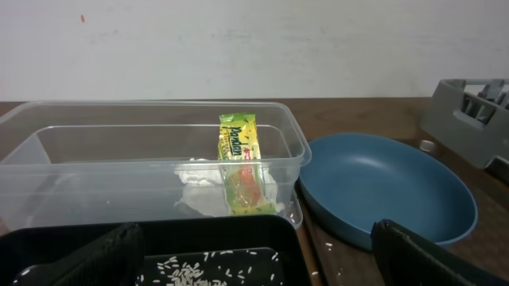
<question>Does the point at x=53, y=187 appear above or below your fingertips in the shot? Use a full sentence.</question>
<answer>The point at x=53, y=187 appears above the fingertips in the shot.</answer>
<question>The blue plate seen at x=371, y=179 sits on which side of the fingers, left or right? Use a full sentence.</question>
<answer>For alignment with the blue plate, the direction of travel is right.</answer>
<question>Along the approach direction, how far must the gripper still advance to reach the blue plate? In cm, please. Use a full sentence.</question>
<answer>In the gripper's forward direction, the gap from the tips to the blue plate measures 24.2 cm.</answer>
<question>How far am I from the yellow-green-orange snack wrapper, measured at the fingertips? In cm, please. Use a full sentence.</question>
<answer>The yellow-green-orange snack wrapper sits 22.2 cm from the gripper's fingertips.</answer>
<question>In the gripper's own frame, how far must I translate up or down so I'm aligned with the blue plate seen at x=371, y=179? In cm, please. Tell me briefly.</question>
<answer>It's 14.0 cm down.</answer>
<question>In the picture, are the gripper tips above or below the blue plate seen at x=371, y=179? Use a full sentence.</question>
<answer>In the picture, the gripper tips are below the blue plate seen at x=371, y=179.</answer>
